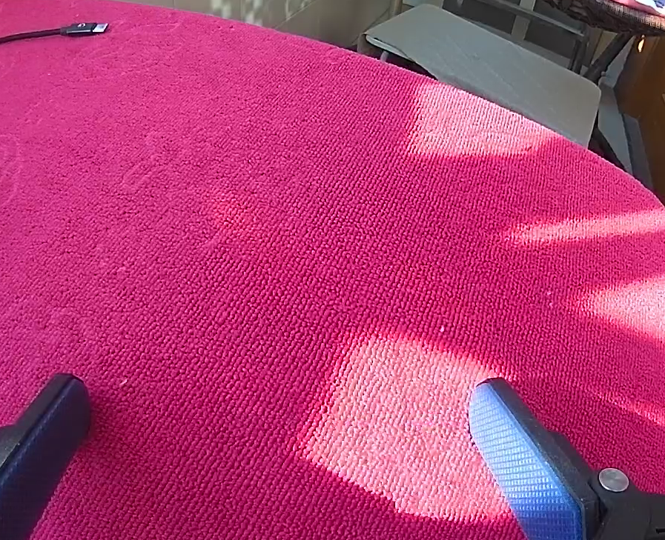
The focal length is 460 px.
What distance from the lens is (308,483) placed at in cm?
10.2

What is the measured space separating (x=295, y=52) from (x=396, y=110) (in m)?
0.06

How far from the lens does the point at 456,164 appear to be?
0.17m

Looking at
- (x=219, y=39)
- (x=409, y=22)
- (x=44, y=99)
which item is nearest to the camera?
(x=44, y=99)

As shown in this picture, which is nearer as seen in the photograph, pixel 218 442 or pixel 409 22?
pixel 218 442

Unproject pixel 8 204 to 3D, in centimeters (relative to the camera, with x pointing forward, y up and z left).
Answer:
(13.8, 2.4, 12.0)

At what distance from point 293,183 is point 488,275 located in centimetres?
7.2

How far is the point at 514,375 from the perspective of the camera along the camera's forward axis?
0.405ft

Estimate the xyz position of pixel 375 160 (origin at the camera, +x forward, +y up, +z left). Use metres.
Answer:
(0.165, 0.040, -0.016)

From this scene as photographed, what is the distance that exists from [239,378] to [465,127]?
138 mm

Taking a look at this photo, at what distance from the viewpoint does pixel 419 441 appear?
111mm

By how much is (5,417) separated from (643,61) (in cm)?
225.6

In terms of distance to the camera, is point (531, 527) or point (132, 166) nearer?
point (531, 527)

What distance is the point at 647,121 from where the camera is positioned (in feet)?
4.78

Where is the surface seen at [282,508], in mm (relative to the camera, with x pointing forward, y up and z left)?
(98, -57, 10)

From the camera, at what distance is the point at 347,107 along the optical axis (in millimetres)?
181

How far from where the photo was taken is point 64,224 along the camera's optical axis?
136mm

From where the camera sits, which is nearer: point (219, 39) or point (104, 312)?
point (104, 312)

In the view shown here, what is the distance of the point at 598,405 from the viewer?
0.12 meters

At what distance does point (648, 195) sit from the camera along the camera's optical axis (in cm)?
17.7

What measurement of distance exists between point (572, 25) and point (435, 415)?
1919 mm

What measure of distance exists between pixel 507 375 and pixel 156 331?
101mm

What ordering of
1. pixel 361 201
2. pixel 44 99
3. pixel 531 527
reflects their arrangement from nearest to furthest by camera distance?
pixel 531 527 < pixel 361 201 < pixel 44 99
